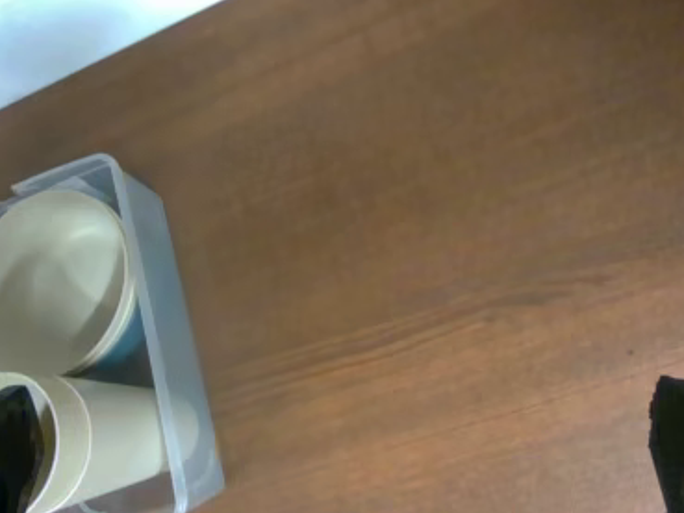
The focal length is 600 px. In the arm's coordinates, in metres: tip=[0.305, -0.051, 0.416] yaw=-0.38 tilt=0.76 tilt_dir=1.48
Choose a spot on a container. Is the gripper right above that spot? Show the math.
Container: at (154, 365)
Spot straight below the gripper: (469, 389)
Error right in the picture ≈ -0.234 m
Error up in the picture ≈ 0.015 m
Picture right, in the arm's axes = (cos(yaw), sin(yaw)) = (cos(-0.38), sin(-0.38)) = (0.929, -0.371)
Picture up, in the arm's axes = (-sin(yaw), cos(yaw)) = (0.371, 0.929)
Move = error right × picture right + error up × picture up = -0.234 × (0.929, -0.371) + 0.015 × (0.371, 0.929) = (-0.212, 0.101) m
Goal = tip + move = (0.305, -0.051) + (-0.212, 0.101) = (0.093, 0.050) m
Distance to move = √((-0.212)² + 0.101²) = 0.235 m
Lined up (within 0.02 m)? 0.235 ≥ 0.02, so no
